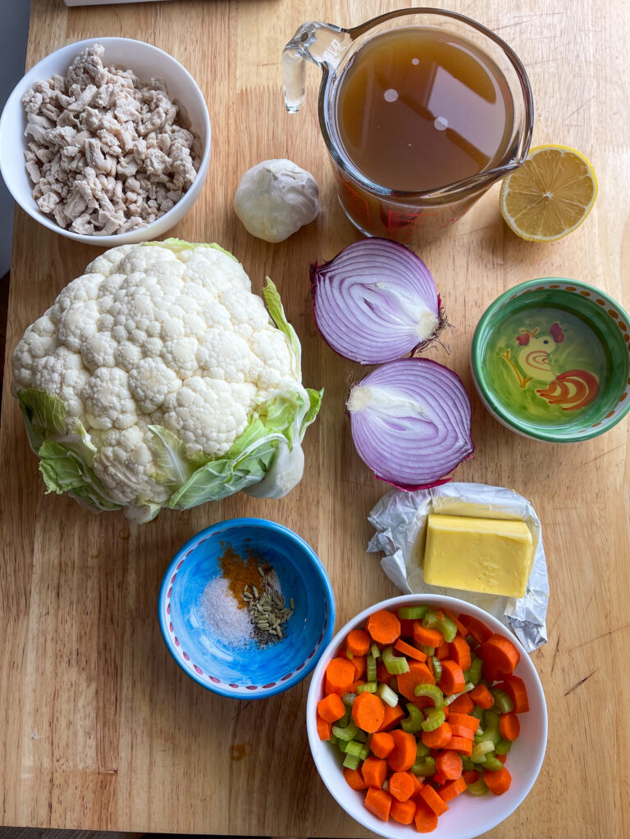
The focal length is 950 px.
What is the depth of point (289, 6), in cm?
63.6
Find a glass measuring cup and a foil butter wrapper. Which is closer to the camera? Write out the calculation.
Glass measuring cup: pixel (348, 174), depth ≈ 54.6 cm
Foil butter wrapper: pixel (461, 501), depth ≈ 61.4 cm
Depths: 54.6 < 61.4
Closer: glass measuring cup
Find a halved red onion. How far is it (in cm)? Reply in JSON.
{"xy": [412, 422], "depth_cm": 61.4}
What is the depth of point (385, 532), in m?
0.608
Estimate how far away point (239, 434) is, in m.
0.552
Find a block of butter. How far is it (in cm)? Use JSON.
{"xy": [478, 555], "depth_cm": 60.1}
